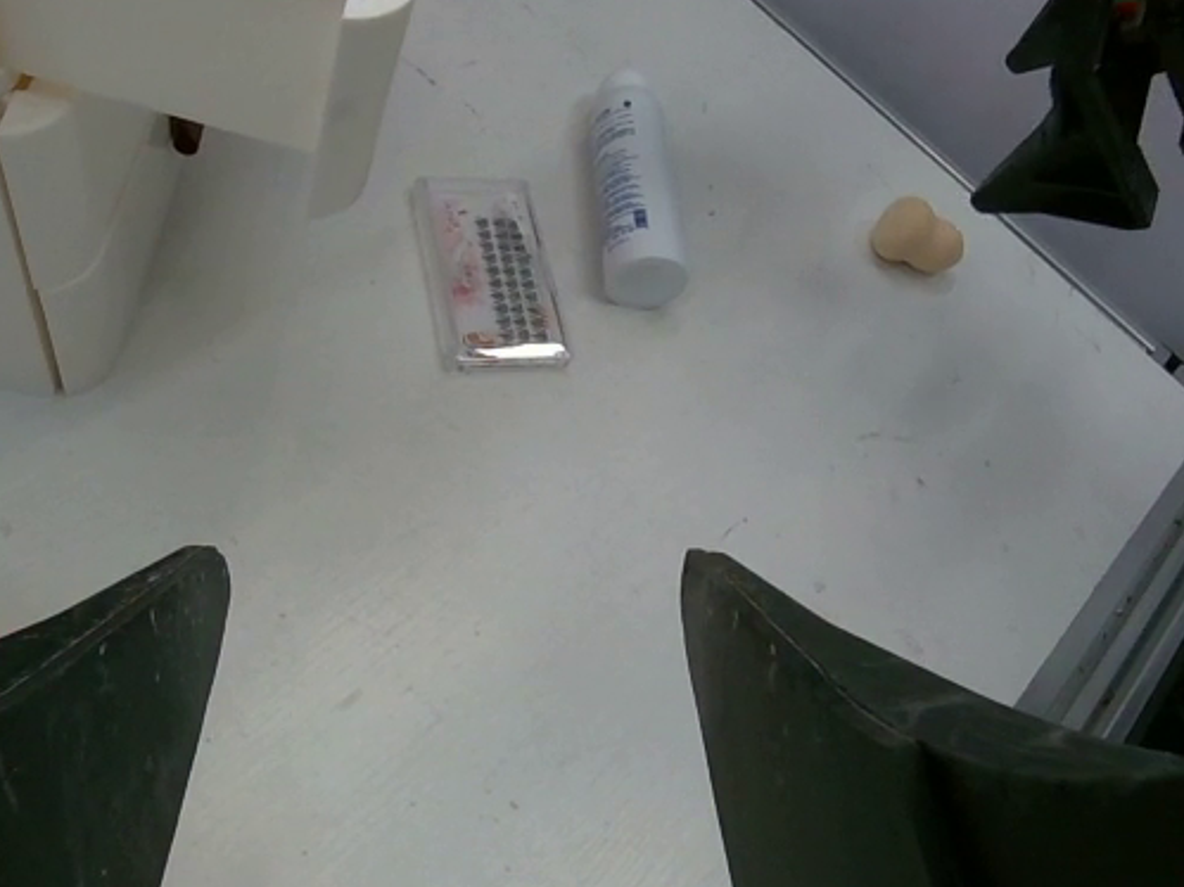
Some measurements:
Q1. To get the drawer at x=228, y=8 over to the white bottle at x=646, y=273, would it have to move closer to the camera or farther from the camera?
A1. Farther

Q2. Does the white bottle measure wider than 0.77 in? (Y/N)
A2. Y

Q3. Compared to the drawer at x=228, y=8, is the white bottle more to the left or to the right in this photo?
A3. Right

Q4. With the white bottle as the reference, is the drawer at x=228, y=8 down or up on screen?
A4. Up

